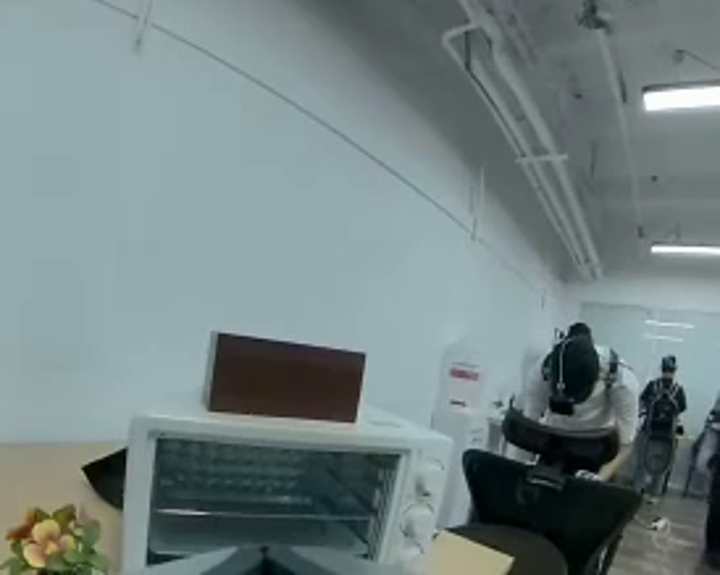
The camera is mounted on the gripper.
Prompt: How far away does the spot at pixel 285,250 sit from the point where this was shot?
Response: 1593 millimeters

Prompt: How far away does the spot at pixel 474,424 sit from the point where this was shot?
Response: 2471 millimeters

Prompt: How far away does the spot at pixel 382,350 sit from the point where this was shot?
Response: 2119 millimeters

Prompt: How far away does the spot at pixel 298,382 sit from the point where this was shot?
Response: 482 millimeters

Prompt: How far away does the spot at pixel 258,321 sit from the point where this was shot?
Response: 1474 millimeters

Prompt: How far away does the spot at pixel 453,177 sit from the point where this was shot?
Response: 2797 millimeters

